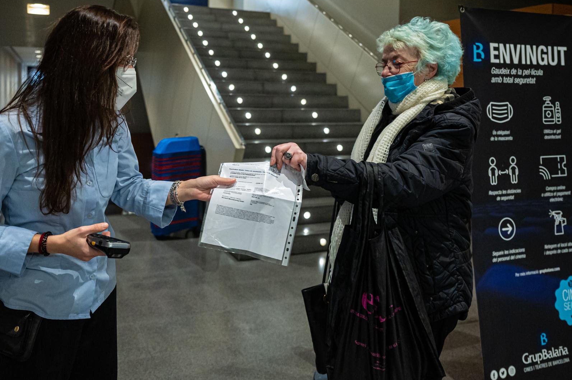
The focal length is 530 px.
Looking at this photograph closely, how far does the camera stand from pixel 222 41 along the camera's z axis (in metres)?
8.85

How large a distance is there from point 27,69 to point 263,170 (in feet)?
44.6

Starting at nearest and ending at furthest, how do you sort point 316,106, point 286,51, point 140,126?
point 316,106 < point 286,51 < point 140,126

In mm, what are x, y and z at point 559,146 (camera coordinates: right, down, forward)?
(1504, -241, 2965)

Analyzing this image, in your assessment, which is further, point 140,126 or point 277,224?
point 140,126

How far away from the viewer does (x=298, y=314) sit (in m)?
3.83

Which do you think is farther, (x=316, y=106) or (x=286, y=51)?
(x=286, y=51)

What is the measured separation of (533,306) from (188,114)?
214 inches

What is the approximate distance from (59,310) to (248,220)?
58 cm

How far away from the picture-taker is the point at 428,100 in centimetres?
179

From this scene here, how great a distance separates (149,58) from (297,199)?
336 inches

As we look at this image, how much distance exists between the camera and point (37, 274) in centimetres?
131

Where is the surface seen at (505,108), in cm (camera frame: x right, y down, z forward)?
(114, -43, 279)

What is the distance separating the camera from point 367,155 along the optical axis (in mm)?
1919

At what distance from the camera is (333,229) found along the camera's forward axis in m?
2.03

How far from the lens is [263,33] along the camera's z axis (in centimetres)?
952

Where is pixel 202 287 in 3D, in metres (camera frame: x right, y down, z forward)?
(-0.69, 0.81, 4.35)

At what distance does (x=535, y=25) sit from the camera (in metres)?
2.87

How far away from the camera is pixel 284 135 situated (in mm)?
6631

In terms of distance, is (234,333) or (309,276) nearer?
(234,333)

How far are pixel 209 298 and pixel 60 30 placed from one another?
3064mm

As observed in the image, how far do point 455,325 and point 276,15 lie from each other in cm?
929

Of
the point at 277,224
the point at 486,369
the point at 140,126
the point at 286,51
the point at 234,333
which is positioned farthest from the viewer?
the point at 140,126
